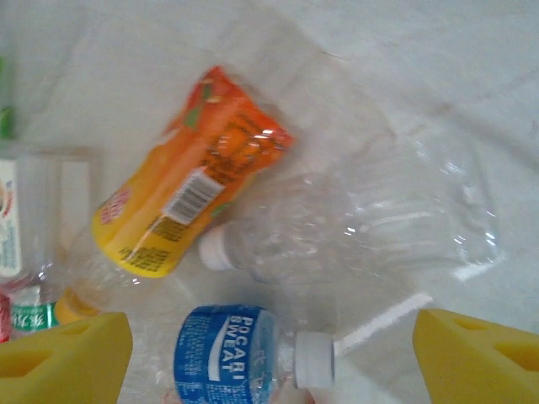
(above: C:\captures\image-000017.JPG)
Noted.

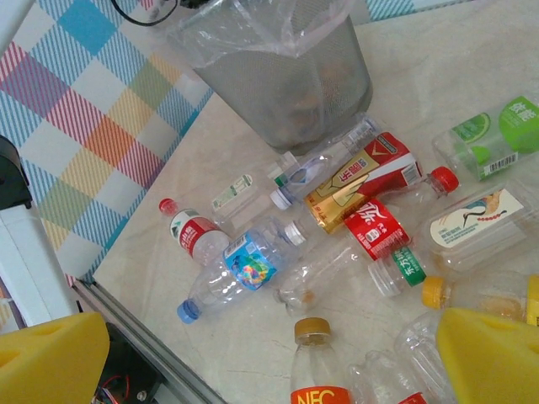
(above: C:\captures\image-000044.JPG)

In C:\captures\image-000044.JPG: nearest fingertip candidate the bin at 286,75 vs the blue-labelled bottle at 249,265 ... the blue-labelled bottle
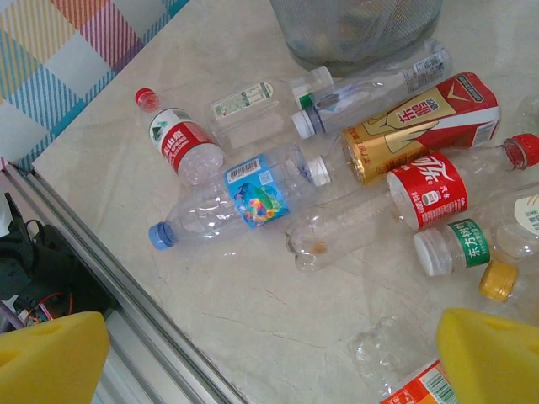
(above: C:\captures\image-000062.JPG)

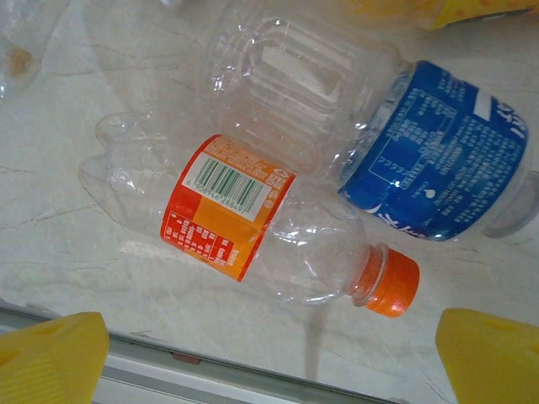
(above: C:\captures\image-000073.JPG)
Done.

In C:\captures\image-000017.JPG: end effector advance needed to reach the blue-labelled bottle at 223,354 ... 58 millimetres
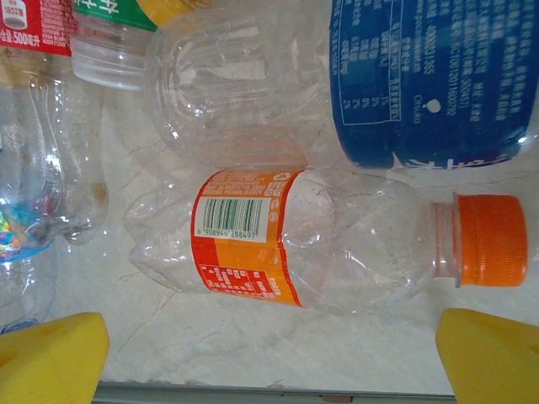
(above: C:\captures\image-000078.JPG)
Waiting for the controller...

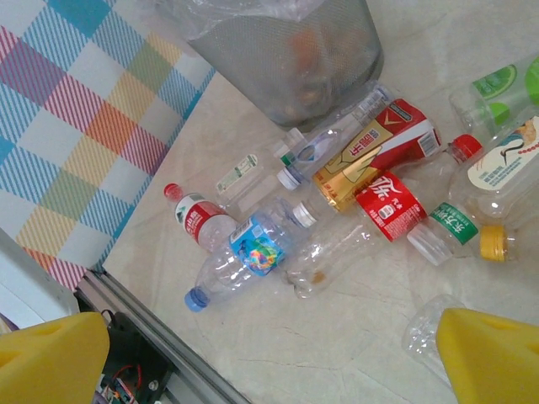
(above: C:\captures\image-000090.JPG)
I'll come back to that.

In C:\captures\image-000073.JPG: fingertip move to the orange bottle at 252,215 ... 7 millimetres to the left / 10 millimetres up / 48 millimetres forward
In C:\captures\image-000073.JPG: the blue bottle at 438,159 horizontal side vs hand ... right
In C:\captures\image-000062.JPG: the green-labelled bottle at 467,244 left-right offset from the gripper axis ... 162 millimetres to the right
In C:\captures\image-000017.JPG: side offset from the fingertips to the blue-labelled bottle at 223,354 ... 25 millimetres to the left
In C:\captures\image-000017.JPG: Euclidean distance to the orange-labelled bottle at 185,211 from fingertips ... 108 millimetres
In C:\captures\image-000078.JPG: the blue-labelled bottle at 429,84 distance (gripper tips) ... 75 millimetres
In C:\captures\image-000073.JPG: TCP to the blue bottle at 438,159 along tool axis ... 40 millimetres
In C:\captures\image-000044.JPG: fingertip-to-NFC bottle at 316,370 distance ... 274 millimetres
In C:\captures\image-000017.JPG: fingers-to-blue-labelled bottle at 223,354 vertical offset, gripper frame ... 82 millimetres down
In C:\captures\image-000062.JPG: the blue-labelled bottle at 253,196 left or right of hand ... left
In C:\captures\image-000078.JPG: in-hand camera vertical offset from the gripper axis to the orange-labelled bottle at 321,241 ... 12 millimetres up
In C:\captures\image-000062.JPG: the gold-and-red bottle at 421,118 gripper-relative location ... 144 millimetres to the right / 8 millimetres up / 246 millimetres forward
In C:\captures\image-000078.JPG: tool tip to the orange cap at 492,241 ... 70 millimetres
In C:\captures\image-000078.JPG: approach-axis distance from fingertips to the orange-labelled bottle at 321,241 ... 26 millimetres
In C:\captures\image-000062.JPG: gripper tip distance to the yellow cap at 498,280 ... 240 millimetres
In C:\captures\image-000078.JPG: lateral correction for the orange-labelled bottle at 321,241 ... right
